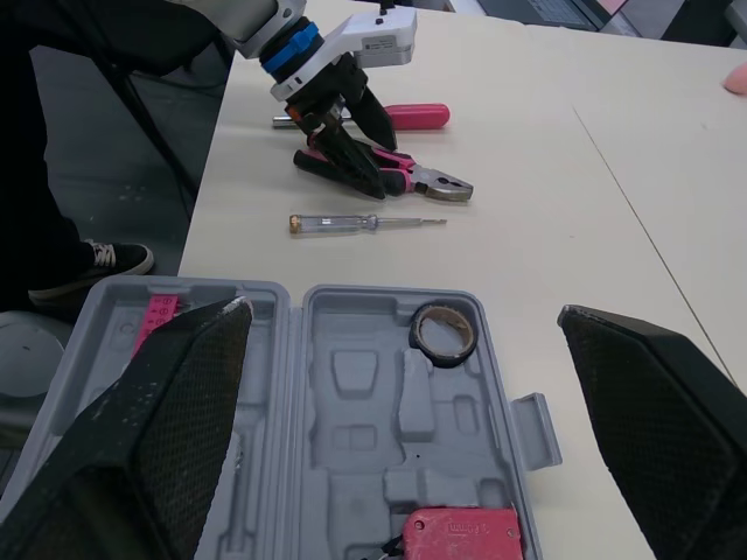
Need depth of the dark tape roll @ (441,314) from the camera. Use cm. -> 30.4cm
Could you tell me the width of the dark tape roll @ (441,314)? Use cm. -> 4.2cm
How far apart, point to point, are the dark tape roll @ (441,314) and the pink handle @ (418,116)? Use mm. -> 228mm
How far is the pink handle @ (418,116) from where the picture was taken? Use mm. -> 440mm
